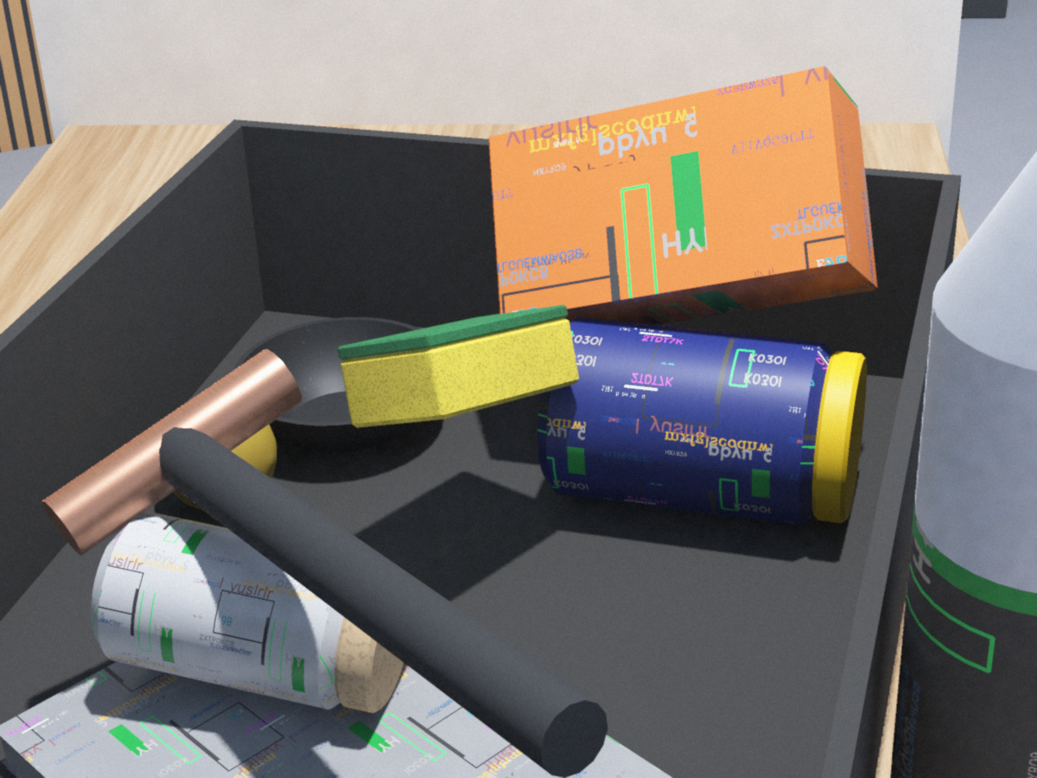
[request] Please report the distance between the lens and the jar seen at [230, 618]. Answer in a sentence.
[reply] In camera coordinates, the jar seen at [230, 618] has a depth of 69.1 cm.
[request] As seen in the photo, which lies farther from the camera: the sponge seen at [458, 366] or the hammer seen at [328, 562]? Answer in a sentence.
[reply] Comparing how far the sponge seen at [458, 366] and the hammer seen at [328, 562] are from the camera, the farther is the sponge.
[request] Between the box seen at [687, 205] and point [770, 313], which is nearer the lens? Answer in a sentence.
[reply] Depth-wise, of point [770, 313] and the box seen at [687, 205], the nearer is the box seen at [687, 205].
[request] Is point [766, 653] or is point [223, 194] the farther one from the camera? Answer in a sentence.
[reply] Of point [766, 653] and point [223, 194], the more remote from the camera is point [223, 194].
